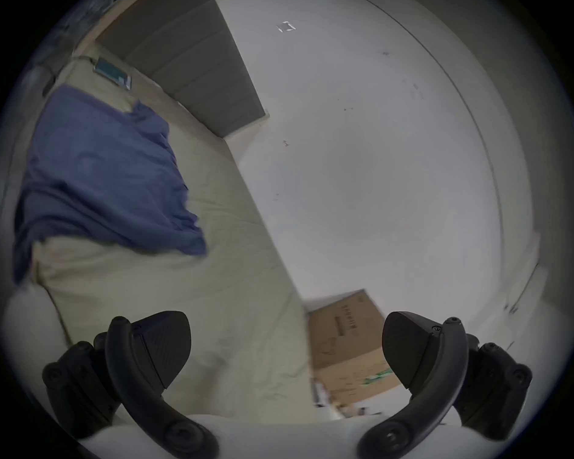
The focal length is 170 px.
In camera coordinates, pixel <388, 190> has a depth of 110.2 cm.
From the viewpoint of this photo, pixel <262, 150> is 117.9 cm away.
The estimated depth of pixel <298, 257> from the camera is 122.2 cm.
